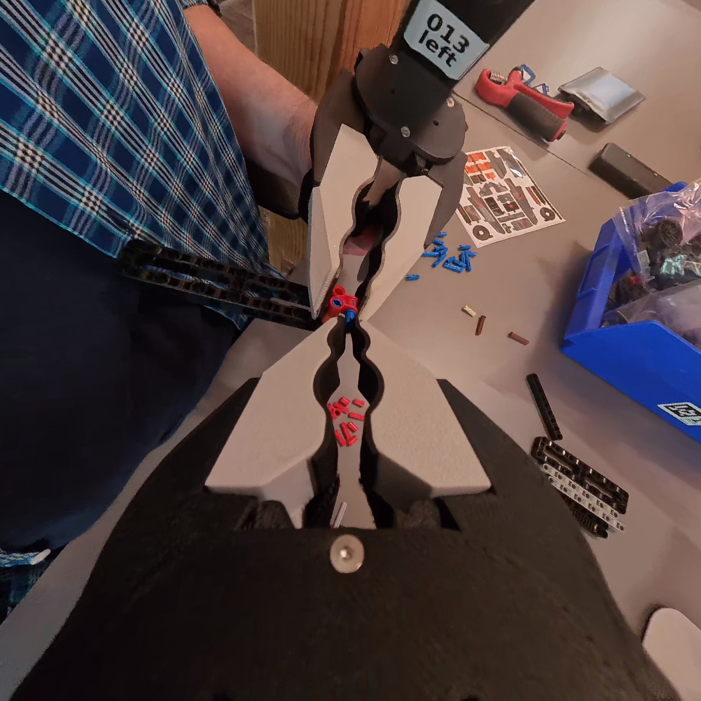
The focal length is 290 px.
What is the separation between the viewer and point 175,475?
2.58 inches

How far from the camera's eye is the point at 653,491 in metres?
0.310

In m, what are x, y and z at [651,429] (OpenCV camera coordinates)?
(0.343, 0.090, 0.335)

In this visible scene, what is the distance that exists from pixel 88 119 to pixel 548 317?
1.399ft

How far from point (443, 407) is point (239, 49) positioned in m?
0.325

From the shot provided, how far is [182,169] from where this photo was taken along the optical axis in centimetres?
17.3

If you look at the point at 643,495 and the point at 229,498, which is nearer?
the point at 229,498

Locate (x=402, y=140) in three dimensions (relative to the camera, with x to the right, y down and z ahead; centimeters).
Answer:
(2.9, -11.8, 16.4)

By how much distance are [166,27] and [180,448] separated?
19.8 centimetres

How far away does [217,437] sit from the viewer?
7.4 cm

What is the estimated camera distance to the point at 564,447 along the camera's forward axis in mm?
308

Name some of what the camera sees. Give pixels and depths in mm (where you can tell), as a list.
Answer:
- small blue pin (349, 316)
- blue bin (640, 364): 290 mm
- sticker sheet (504, 197): 415 mm
- grey table (493, 314): 345 mm

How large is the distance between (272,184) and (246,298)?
25.1 cm

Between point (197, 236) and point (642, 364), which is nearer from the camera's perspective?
point (197, 236)

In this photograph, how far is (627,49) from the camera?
0.658 metres

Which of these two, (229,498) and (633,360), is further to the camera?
(633,360)

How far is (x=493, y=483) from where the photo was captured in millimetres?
65

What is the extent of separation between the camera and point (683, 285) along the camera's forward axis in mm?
294
